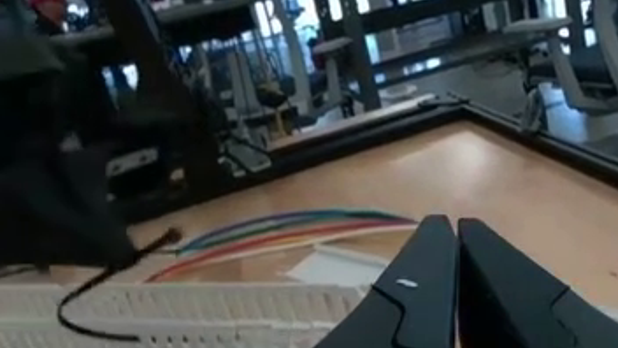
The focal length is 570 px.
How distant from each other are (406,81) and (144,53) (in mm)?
2509

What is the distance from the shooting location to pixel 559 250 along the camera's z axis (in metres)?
0.434

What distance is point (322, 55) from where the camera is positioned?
8.736 feet

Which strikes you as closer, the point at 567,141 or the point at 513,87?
the point at 567,141

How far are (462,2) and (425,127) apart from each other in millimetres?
1931

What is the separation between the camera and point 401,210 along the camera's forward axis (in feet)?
1.902

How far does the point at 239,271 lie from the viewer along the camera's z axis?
55.6 cm

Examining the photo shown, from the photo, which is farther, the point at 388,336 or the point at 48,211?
the point at 48,211

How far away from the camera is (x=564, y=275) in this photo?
15.80 inches

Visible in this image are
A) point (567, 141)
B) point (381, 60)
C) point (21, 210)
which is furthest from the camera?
point (381, 60)

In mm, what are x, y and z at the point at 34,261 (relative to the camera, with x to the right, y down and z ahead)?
(-152, 48, 346)

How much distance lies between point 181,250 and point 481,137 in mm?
382

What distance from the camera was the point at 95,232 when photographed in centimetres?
33.5

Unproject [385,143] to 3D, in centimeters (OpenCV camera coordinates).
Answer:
(10.9, -4.3, 78.4)

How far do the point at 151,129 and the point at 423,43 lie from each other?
9.207 ft

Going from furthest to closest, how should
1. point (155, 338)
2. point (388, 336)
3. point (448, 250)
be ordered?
point (155, 338)
point (448, 250)
point (388, 336)

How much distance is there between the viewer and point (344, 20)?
2.382 m

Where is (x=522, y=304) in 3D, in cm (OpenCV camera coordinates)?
(2.6, 1.6, 6.7)

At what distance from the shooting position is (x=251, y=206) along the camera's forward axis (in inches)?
27.66

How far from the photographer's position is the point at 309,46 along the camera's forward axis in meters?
2.649

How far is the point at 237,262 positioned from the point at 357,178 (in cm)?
18.9

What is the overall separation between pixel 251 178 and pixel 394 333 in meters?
0.713

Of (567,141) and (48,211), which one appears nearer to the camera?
(48,211)
